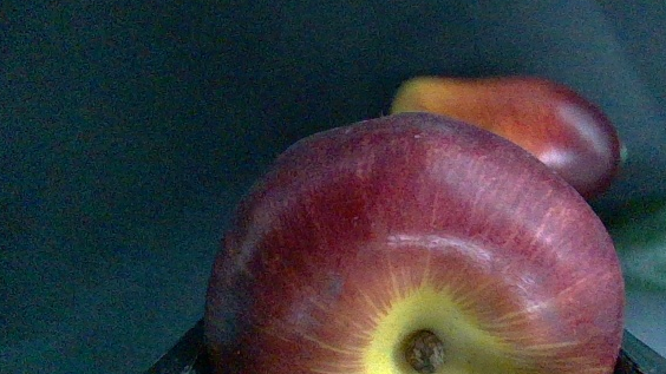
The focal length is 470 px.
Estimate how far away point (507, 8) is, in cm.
29.7
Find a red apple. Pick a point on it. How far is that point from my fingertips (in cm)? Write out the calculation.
Where the fingertips would meet: at (404, 322), depth ≈ 10.0 cm
Red apple: at (416, 294), depth ≈ 6.8 cm
Forward = object depth − fingertip depth = 6.8 − 10.0 = -3.2 cm
Right of the fingertips ≈ -0.1 cm
Down from the fingertips ≈ -1.1 cm
Distance = √(forward² + right² + down²) = √((-3.2)² + (-0.1)² + (-1.1)²) = 3.4 cm
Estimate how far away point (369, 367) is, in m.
0.07
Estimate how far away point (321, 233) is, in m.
0.07
